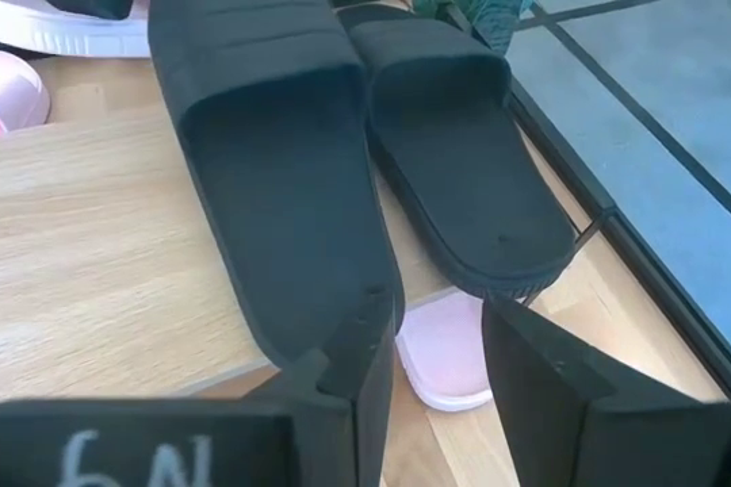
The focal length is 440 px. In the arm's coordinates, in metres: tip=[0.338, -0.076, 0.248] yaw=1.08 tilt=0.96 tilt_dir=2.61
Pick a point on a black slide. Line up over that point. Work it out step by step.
Black slide: at (485, 211)
Going straight down, the gripper lands at: (397, 463)
Gap right in the picture ≈ 0.037 m
Gap up in the picture ≈ 0.096 m
Picture right, in the arm's axes = (cos(yaw), sin(yaw)) = (cos(1.08), sin(1.08)) = (0.471, 0.882)
Picture up, in the arm's axes = (-sin(yaw), cos(yaw)) = (-0.882, 0.471)
Move = gap right × picture right + gap up × picture up = 0.037 × (0.471, 0.882) + 0.096 × (-0.882, 0.471) = (-0.067, 0.078) m
New position = tip + move = (0.338, -0.076) + (-0.067, 0.078) = (0.271, 0.002) m
Distance to move = √((-0.067)² + 0.078²) = 0.103 m
Lined up before moving (within 0.02 m)? 0.103 ≥ 0.02, so no
